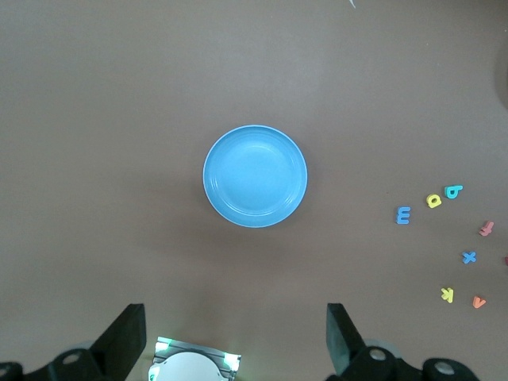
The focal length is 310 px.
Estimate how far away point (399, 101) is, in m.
0.576
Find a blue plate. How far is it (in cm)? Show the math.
Location: (255, 171)
Endpoints: (203, 176), (306, 176)
Span in the image = 306 - 203 = 103 px
True span ≈ 19.6 cm
Distance from the camera = focal length * true span / span in the image = 310 * 19.6 / 103 = 59.0 cm
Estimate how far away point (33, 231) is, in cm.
63.3
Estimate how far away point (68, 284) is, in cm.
66.3
